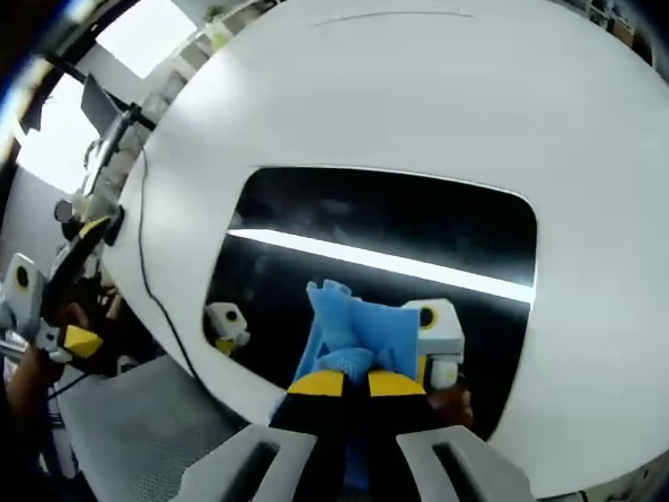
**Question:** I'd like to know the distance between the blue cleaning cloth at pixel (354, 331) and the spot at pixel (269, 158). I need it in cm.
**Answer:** 17.0

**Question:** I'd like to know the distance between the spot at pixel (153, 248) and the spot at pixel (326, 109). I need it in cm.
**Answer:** 27.1

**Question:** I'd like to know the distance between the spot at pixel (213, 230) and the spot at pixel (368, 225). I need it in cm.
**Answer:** 14.6

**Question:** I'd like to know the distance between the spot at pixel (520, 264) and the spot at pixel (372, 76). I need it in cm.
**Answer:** 21.7

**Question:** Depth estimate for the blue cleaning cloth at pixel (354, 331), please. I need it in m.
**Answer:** 0.113

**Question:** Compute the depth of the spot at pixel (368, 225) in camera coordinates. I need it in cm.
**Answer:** 14.7

